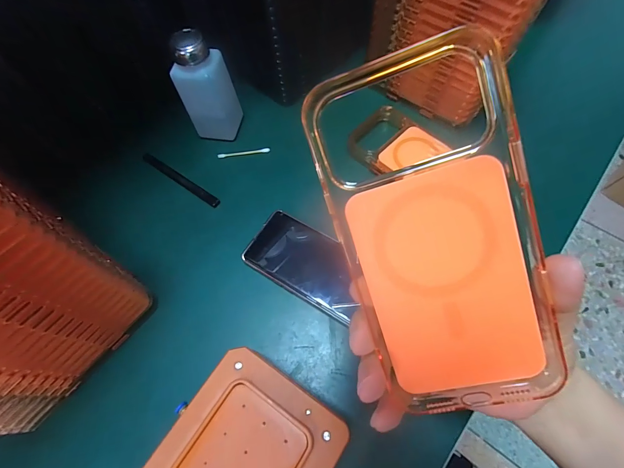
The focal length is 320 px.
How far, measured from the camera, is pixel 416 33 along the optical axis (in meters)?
0.36

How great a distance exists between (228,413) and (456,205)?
218 mm

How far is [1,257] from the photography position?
19.2 cm

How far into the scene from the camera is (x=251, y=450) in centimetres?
23.0

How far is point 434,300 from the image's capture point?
6.14 inches

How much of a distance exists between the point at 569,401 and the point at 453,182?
0.560 feet

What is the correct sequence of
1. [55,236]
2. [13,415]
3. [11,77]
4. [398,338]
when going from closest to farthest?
1. [398,338]
2. [55,236]
3. [13,415]
4. [11,77]

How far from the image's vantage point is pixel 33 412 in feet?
0.94

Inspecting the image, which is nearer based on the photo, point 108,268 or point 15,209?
point 15,209

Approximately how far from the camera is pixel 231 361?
0.26 meters

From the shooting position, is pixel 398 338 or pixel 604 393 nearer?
pixel 398 338

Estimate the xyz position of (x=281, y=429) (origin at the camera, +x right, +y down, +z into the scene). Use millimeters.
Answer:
(-23, 144, 235)

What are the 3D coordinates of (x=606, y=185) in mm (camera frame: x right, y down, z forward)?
(1171, -193, 1263)

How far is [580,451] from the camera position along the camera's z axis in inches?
7.95

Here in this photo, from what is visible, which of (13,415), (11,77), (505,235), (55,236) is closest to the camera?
(505,235)

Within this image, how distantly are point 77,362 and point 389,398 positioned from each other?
0.955 feet

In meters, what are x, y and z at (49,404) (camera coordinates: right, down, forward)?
(-0.247, 0.160, 0.299)

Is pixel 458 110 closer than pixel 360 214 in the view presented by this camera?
No

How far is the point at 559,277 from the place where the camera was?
0.13m

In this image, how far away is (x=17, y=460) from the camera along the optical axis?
0.29 metres

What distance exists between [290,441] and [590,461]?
19.6 cm

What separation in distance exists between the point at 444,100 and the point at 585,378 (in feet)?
1.09

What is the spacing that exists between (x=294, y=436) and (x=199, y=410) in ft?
0.24
